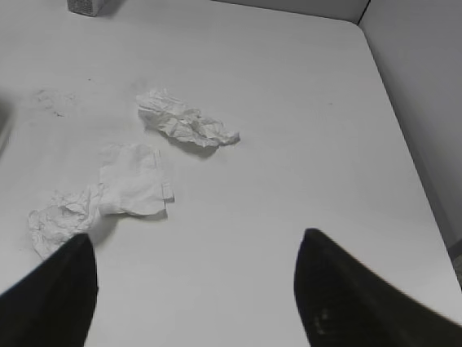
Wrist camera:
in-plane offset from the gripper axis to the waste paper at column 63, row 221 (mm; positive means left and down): 111, 99
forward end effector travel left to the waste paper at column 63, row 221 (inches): 7.8
